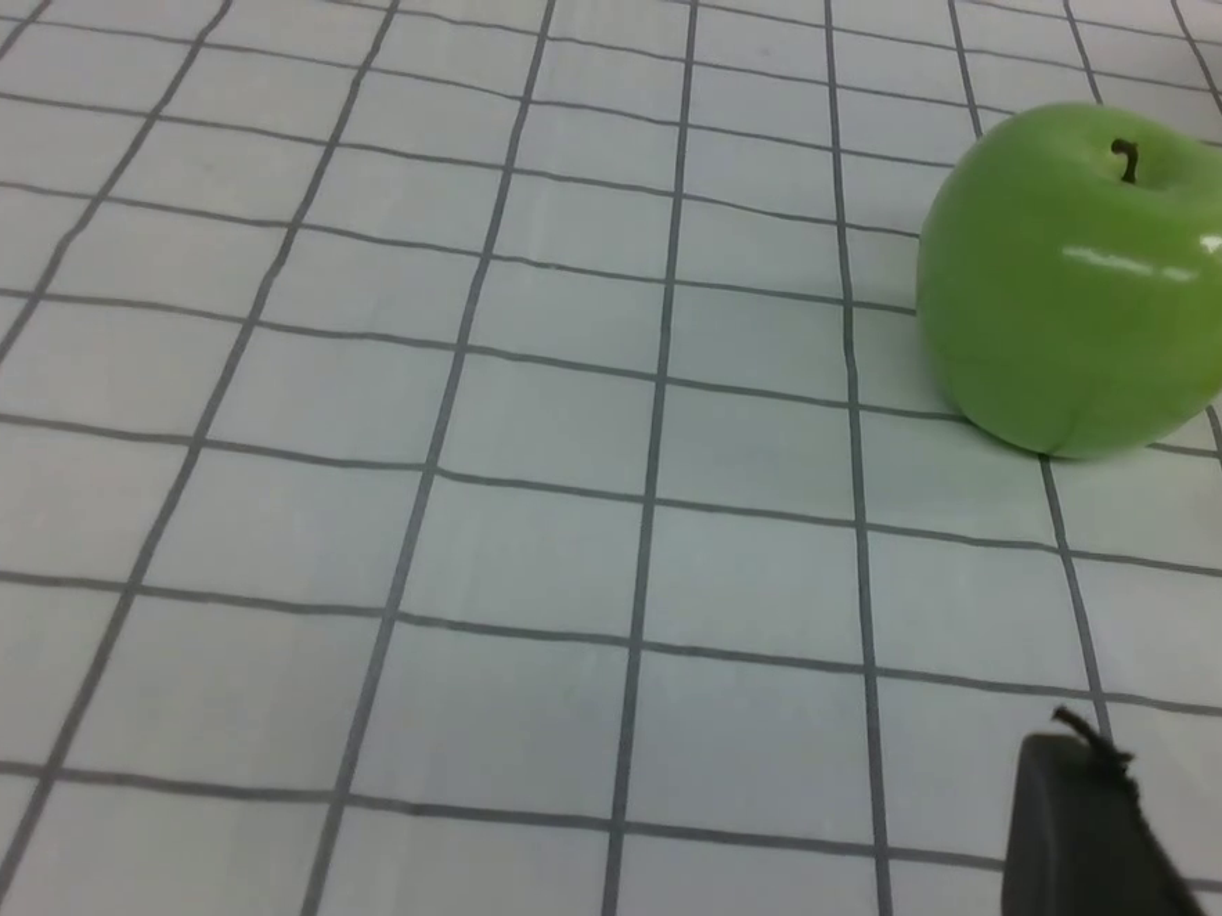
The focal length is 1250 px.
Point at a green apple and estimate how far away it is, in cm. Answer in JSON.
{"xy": [1096, 230], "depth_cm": 26.2}
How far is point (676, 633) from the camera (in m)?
0.26
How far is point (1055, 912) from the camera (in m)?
0.09
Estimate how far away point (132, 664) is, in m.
0.23
